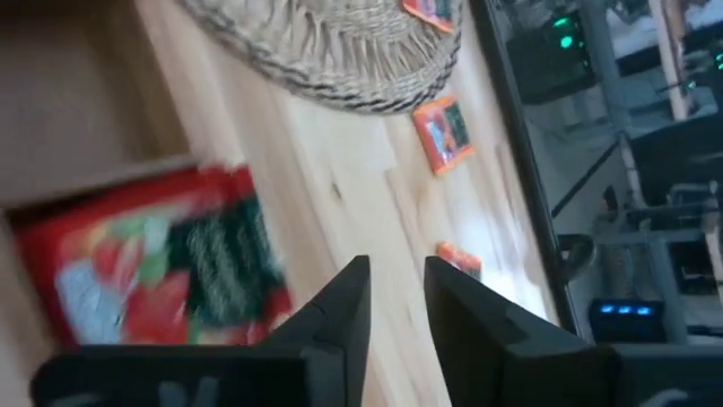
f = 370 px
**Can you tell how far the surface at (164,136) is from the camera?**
0.6 ft

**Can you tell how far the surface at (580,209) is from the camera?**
10.8 ft

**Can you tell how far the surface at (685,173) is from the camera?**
10.0 ft

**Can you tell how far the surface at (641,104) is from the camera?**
8.5 ft

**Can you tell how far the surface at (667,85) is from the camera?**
7.9 ft

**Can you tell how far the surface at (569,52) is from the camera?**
8.0 ft

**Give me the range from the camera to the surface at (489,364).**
0.2 ft

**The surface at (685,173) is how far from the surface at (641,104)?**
3.2 ft

